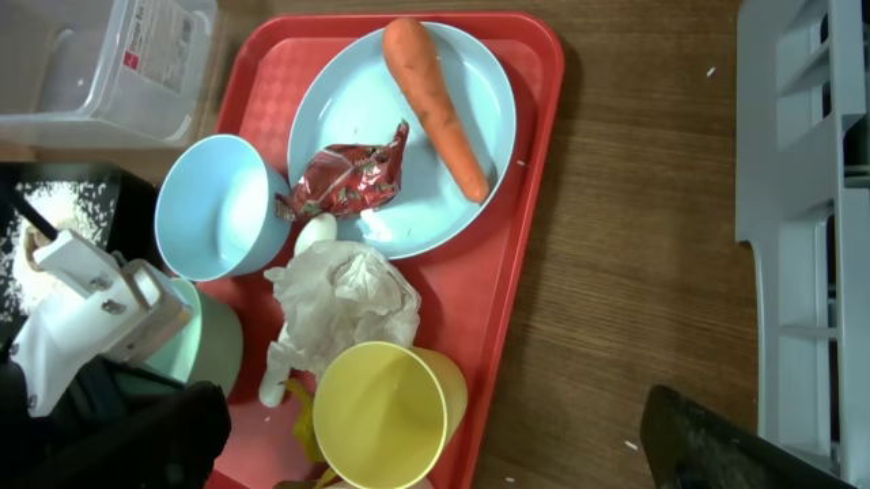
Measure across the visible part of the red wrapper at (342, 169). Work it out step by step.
True span ≈ 5.5 cm
Edge pixels: (334, 144), (358, 215)
Span in the image = sqrt((358 - 334)^2 + (215 - 144)^2) = 75 px
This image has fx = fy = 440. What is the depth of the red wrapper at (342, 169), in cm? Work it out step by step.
Depth = focal length * true span / span in the image = 440 * 5.5 / 75 = 32.3 cm
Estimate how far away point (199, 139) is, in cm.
43.3
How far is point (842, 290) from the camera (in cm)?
15.7
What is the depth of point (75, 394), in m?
0.221
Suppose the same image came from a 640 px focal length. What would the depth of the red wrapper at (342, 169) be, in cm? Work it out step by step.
Depth = focal length * true span / span in the image = 640 * 5.5 / 75 = 46.9 cm
